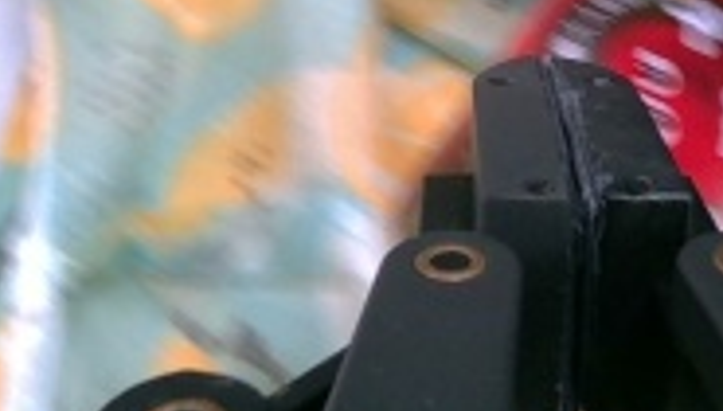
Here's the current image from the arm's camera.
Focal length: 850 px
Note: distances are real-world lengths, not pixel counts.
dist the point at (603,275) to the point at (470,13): 13.8 cm
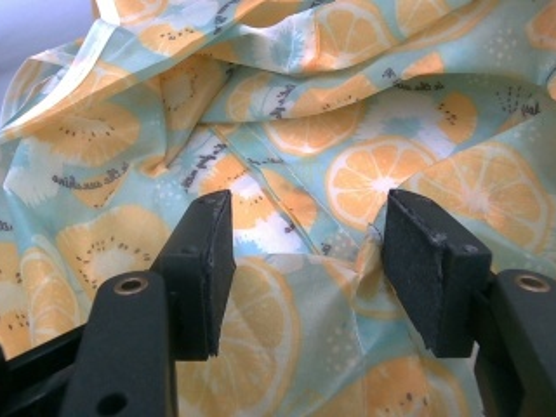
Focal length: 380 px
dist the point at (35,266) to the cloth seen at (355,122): 13.2 cm
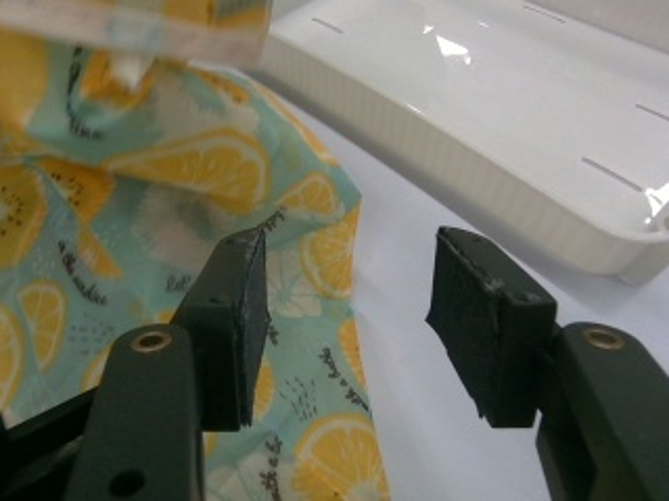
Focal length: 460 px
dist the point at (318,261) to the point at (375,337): 4.4 cm
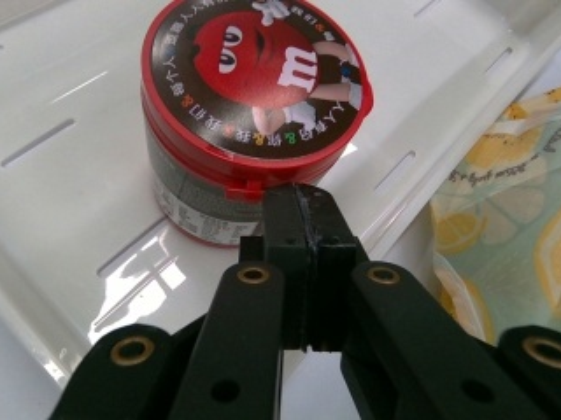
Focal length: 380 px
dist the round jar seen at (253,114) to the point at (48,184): 10.3 cm
